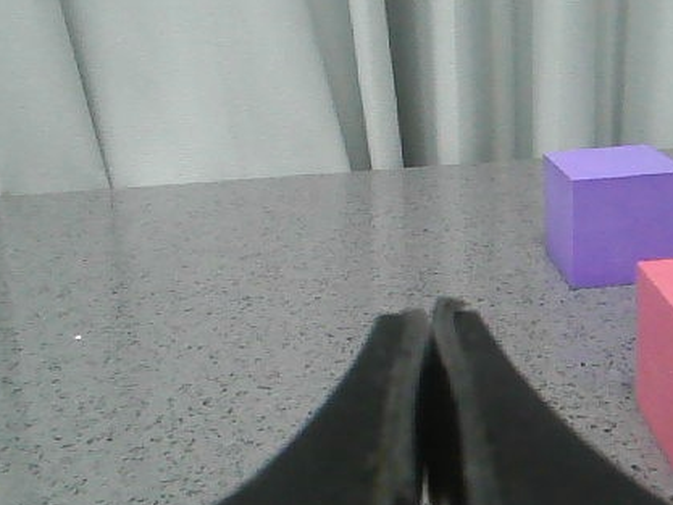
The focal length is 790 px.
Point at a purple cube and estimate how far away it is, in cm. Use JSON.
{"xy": [615, 199], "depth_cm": 40.3}
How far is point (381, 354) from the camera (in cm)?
9.8
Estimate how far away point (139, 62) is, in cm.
64.7
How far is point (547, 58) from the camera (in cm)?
66.4
